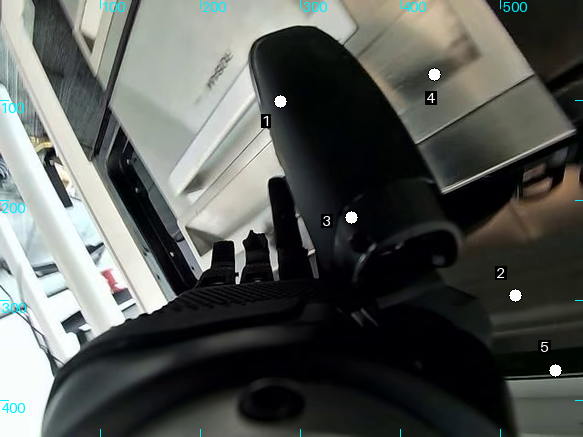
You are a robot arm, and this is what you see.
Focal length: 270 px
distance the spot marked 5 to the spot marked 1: 189 millimetres
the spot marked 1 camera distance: 88 millimetres
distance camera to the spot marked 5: 138 millimetres
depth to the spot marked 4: 133 millimetres
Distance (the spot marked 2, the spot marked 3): 129 millimetres
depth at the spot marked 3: 65 millimetres
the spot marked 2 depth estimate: 138 millimetres
